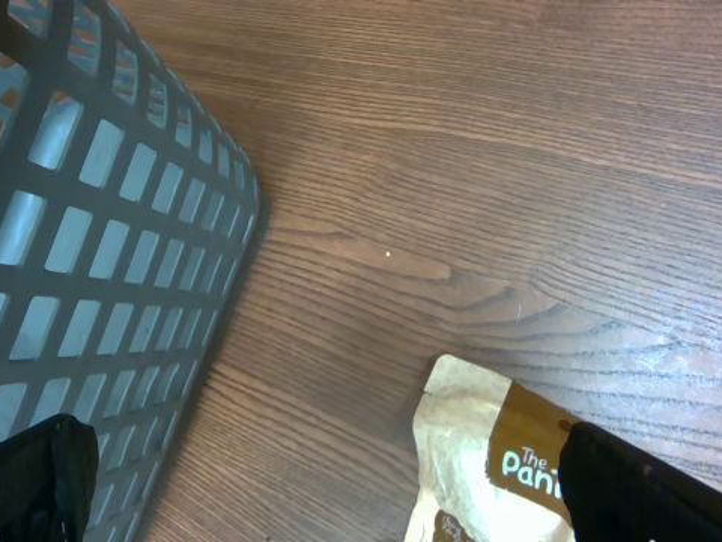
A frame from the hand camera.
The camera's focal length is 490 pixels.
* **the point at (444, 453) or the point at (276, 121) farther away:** The point at (276, 121)
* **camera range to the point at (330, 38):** 15in
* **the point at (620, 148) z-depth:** 12in
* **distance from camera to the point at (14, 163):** 6in
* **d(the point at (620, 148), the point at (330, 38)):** 9in
